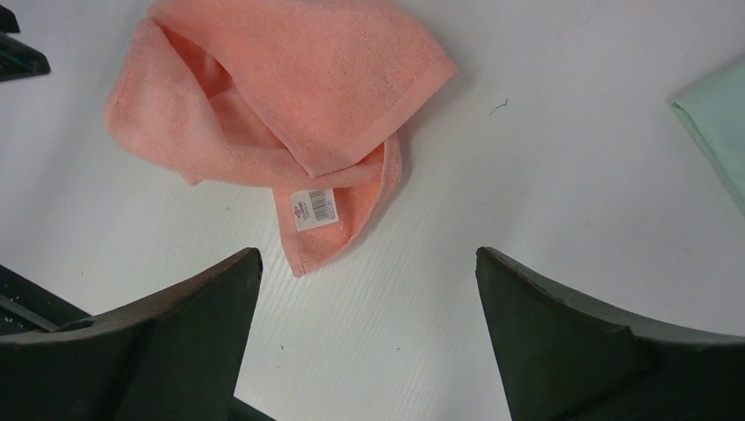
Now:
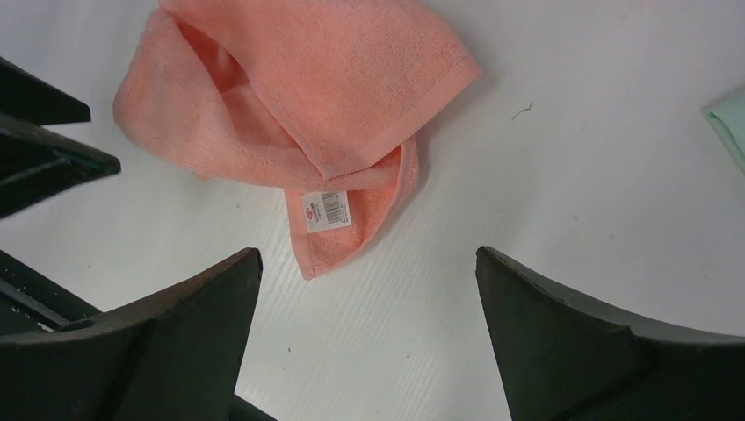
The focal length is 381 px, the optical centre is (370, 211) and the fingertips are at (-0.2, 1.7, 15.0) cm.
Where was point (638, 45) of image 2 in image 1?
[606, 40]
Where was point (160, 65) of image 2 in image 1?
[148, 72]
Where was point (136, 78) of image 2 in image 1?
[125, 85]
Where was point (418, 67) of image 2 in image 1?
[397, 67]
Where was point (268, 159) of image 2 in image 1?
[255, 159]
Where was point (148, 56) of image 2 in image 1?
[136, 64]
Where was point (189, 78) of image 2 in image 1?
[176, 83]
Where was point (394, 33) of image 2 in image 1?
[372, 35]
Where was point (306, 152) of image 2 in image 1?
[293, 152]
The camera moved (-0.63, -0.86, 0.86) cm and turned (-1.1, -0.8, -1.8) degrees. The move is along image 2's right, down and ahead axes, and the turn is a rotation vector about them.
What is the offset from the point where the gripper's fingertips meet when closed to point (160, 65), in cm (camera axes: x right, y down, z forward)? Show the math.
Match in image 1: (148, 72)
Lens distortion: small
With the camera's turn undone = (148, 72) rotated by (1.1, 0.8, 1.8) degrees = (158, 58)
Disparity in y = 58 - 65 = -7 px, too small to triangulate
Depth ~ 26.3 cm
Right of the camera ~ -14.7 cm
Down from the camera ~ -10.3 cm
Offset = (right, down, depth) - fingertips = (-14.7, -10.3, 26.3) - (-0.2, 1.7, 15.0) = (-14.5, -12.0, 11.3) cm
Between the fingers? no
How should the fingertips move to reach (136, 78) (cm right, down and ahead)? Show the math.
Match in image 1: (125, 85)
Lens distortion: small
With the camera's turn undone = (125, 85) rotated by (1.1, 0.8, 1.8) degrees = (135, 70)
Disparity in y = 70 - 78 = -8 px, too small to triangulate
Depth ~ 26.7 cm
Right of the camera ~ -16.6 cm
Down from the camera ~ -9.5 cm
Offset = (right, down, depth) - fingertips = (-16.6, -9.5, 26.7) - (-0.2, 1.7, 15.0) = (-16.4, -11.2, 11.7) cm
Between the fingers? no
